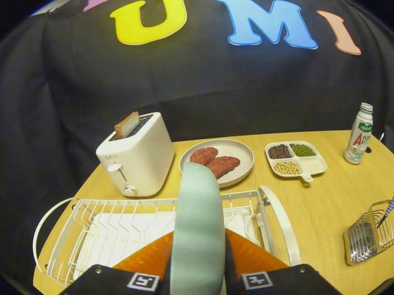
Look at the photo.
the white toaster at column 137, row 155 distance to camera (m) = 0.33
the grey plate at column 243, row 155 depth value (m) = 0.46
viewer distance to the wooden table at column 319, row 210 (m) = 0.26
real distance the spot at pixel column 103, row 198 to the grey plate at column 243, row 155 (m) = 0.43
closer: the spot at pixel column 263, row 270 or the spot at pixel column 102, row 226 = spot at pixel column 263, row 270
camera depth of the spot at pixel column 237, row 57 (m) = 0.47
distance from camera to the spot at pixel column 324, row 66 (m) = 0.43
